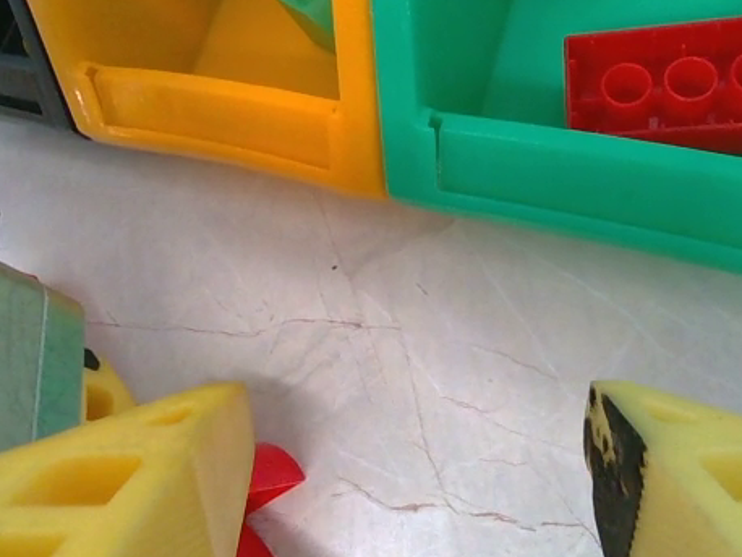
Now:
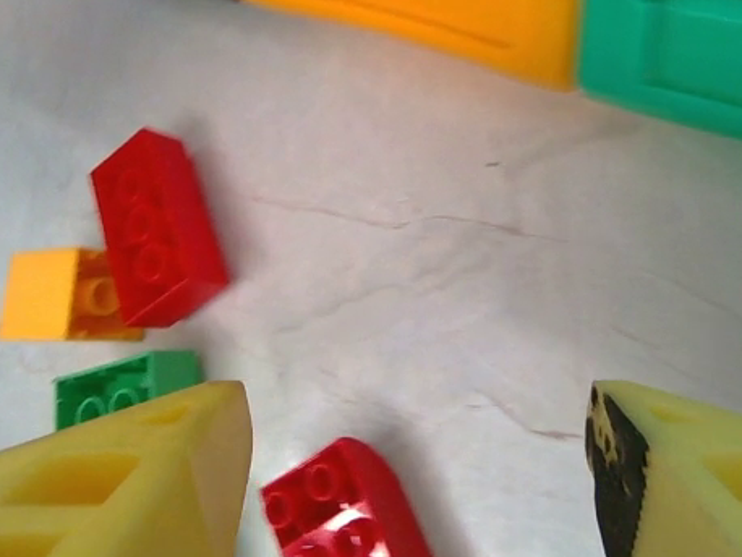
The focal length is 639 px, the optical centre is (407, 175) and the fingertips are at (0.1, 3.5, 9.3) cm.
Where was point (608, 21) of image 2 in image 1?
[401, 143]
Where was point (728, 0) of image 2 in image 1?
[484, 123]
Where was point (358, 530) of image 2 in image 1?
out of view
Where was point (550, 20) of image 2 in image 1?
[356, 144]
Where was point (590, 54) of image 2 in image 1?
[392, 169]
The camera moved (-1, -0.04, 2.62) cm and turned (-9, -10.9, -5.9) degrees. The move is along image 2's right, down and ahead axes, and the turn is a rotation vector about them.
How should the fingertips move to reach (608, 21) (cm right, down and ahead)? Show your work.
Same point in image 1: (401, 143)
Lens distortion: small
Corrected for the turn = (401, 143) rotated by (9, 10.9, 5.9) degrees = (534, 45)
Shift in x = 534 - 608 = -74 px
Pixels from centre = 534 - 407 = 127 px
Depth = (focal length * move right - pixels from centre * move ahead) / shift = (639 * (-1) - 127 * 2.62) / (-74) = (-639 - 332.74) / (-74) = -971.74 / (-74) = 13.1 cm
Right of the camera = (x - centre x) * depth / focal length = (608 - 407) * 13.1 / 639 = 4.1 cm
Down from the camera = (y - centre y) * depth / focal length = (21 - 175) * 13.1 / 639 = -3.2 cm
From the fingertips = (right, down, depth) - fingertips = (4.1, -3.2, 13.1) - (0.1, 3.5, 9.3) = (4.0, -6.7, 3.8) cm
Would the fingertips close on that exact spot? no
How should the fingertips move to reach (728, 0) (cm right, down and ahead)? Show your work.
Same point in image 1: (484, 123)
Lens distortion: small
Corrected for the turn = (484, 123) rotated by (9, 10.9, 5.9) degrees = (626, 30)
Shift in x = 626 - 728 = -102 px
Pixels from centre = 626 - 407 = 219 px
Depth = (focal length * move right - pixels from centre * move ahead) / shift = (639 * (-1) - 219 * 2.62) / (-102) = (-639 - 573.78) / (-102) = -1212.78 / (-102) = 11.9 cm
Right of the camera = (x - centre x) * depth / focal length = (728 - 407) * 11.9 / 639 = 6.0 cm
Down from the camera = (y - centre y) * depth / focal length = (0 - 175) * 11.9 / 639 = -3.3 cm
From the fingertips = (right, down, depth) - fingertips = (6.0, -3.3, 11.9) - (0.1, 3.5, 9.3) = (5.9, -6.8, 2.6) cm
Would the fingertips close on that exact spot? no
